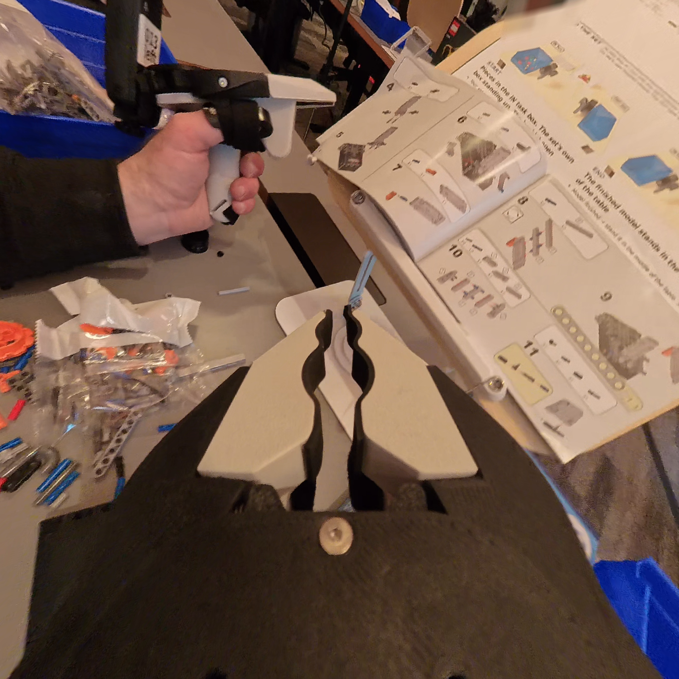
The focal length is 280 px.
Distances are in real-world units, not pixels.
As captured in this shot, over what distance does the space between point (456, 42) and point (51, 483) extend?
79.01 inches

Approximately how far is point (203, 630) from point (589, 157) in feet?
1.11

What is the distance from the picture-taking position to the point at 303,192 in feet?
1.72

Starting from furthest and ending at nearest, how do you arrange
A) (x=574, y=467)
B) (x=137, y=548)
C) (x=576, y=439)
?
(x=574, y=467) > (x=576, y=439) > (x=137, y=548)

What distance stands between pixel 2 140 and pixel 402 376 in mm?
383

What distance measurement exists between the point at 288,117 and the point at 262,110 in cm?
2.7

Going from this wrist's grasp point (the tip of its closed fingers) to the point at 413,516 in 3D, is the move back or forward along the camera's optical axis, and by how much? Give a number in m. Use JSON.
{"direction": "back", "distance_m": 0.100}

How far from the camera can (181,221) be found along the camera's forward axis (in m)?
0.28

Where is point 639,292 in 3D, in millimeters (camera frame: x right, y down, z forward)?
(218, -34, 206)

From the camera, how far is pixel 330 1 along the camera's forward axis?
1.70 m

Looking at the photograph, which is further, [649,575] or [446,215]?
[649,575]

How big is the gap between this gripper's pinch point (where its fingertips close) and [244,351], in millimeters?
209

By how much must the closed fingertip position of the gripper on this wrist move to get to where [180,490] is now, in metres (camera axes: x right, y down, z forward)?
(-0.034, 0.046, -0.093)

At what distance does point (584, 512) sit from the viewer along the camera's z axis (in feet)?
4.78

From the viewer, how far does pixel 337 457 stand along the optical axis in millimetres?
316

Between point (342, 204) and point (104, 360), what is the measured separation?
25.1 cm

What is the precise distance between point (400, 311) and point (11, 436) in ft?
1.50

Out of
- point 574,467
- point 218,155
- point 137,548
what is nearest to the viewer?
point 137,548

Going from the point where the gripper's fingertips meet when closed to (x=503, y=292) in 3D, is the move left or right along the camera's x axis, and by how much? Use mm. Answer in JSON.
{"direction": "right", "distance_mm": 128}

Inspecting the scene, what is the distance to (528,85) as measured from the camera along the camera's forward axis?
24.0 cm

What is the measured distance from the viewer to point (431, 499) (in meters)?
0.06

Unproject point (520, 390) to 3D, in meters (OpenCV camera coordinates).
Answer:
(0.137, 0.039, 0.215)

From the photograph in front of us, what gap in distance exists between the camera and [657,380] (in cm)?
20.0

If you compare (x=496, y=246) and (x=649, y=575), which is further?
(x=649, y=575)

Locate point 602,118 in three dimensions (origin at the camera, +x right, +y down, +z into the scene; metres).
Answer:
(0.209, -0.176, 0.226)

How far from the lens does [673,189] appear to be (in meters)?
0.21

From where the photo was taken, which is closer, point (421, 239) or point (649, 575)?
point (421, 239)
